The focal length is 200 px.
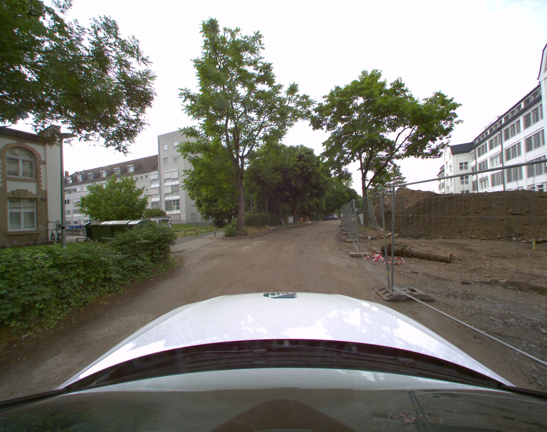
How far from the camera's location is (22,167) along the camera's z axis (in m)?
17.4

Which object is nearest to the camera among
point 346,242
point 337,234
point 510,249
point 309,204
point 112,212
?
point 510,249

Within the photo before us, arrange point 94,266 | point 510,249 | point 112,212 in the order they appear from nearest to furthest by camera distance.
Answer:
point 94,266 → point 510,249 → point 112,212

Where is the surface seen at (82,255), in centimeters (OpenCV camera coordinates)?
(-361, 74, 379)

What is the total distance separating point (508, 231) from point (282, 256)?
10030 millimetres

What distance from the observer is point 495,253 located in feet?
21.1

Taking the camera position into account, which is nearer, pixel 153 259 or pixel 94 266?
pixel 94 266

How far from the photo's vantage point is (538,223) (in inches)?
343

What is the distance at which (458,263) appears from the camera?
5.71 metres

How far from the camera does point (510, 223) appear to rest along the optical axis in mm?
9165

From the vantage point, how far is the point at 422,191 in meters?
25.9

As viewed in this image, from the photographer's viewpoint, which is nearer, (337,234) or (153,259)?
(153,259)

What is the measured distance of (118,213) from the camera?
29.9 m

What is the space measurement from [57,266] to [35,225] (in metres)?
18.1

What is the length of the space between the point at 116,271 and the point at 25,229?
682 inches

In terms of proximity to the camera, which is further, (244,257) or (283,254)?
(283,254)

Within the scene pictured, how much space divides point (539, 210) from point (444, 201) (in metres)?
3.82

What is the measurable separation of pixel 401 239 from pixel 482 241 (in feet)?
9.43

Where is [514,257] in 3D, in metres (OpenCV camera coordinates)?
(6.90, 1.24, 5.94)

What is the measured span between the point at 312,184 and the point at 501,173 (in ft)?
149

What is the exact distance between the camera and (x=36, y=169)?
580 inches

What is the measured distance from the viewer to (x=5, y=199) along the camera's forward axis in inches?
528

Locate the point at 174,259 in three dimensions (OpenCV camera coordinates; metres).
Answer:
(-3.67, 1.58, 7.31)
